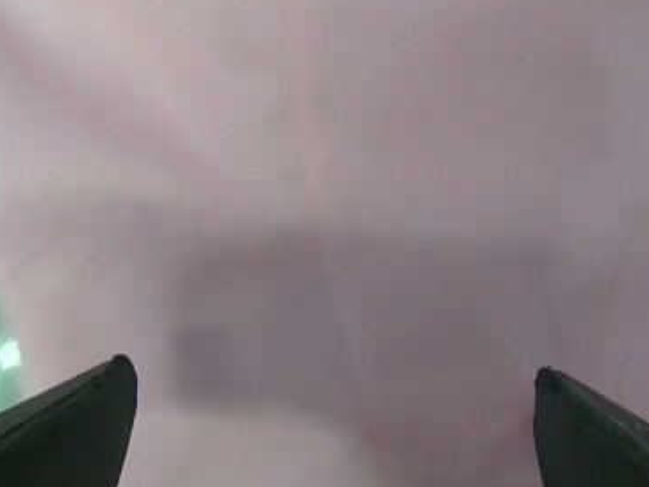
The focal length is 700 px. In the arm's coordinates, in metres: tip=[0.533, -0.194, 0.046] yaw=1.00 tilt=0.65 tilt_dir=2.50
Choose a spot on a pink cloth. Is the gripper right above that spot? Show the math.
Pink cloth: at (355, 147)
Going straight down, the gripper lands at: (330, 349)
Gap right in the image ≈ 0.006 m
Gap up in the image ≈ 0.049 m
Image right, in the arm's axes = (cos(yaw), sin(yaw)) = (cos(1.00), sin(1.00)) = (0.540, 0.841)
Image up, in the arm's axes = (-sin(yaw), cos(yaw)) = (-0.841, 0.540)
Move = gap right × image right + gap up × image up = 0.006 × (0.540, 0.841) + 0.049 × (-0.841, 0.540) = (-0.038, 0.032) m
Goal = tip + move = (0.533, -0.194) + (-0.038, 0.032) = (0.495, -0.162) m
Distance to move = √((-0.038)² + 0.032²) = 0.050 m
Lined up (within 0.02 m)? 0.050 ≥ 0.02, so no
